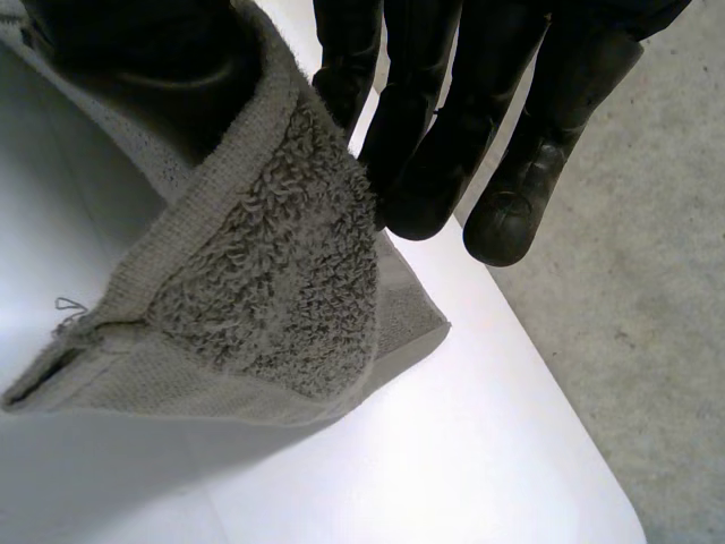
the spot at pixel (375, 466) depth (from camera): 0.275 m
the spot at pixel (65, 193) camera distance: 0.228 m
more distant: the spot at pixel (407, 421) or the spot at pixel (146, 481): the spot at pixel (407, 421)
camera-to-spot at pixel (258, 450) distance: 0.225 m
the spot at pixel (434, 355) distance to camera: 0.406 m
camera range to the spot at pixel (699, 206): 0.527 m
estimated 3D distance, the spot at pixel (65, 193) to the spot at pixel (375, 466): 0.233 m
